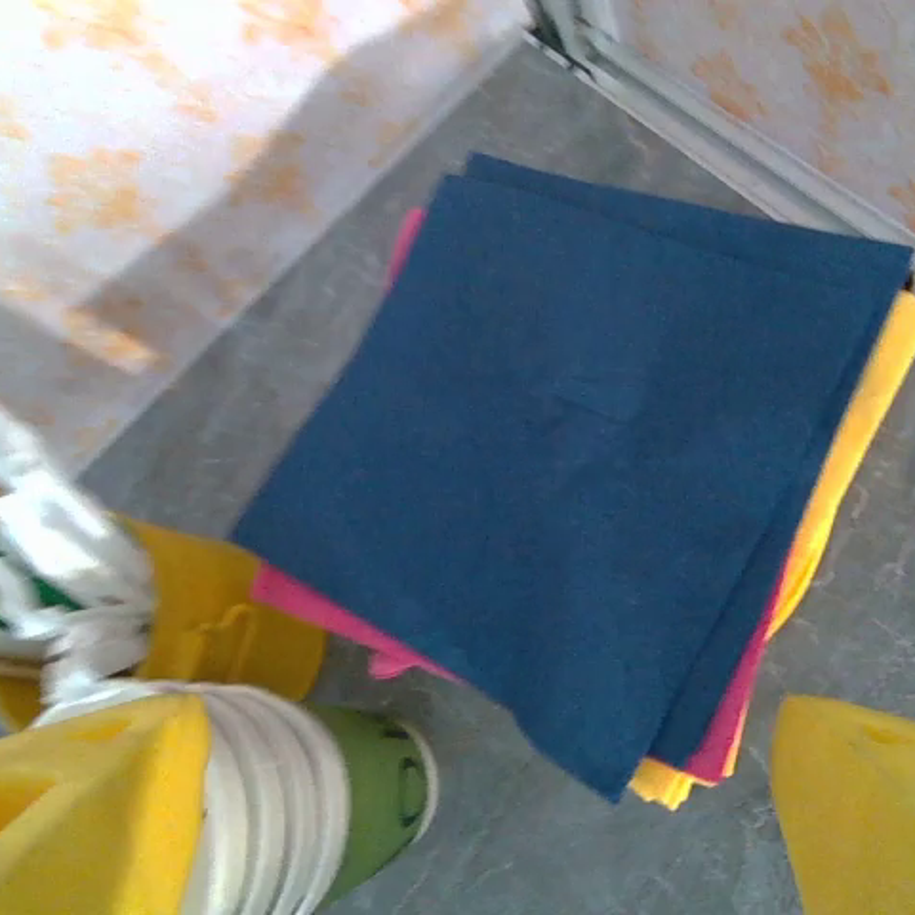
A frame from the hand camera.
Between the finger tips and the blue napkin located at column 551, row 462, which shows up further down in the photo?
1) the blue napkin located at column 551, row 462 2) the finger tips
2
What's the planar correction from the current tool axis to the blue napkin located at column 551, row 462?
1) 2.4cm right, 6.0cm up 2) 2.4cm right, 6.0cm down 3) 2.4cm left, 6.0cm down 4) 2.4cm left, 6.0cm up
2
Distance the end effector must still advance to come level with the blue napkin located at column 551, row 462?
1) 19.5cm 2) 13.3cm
1
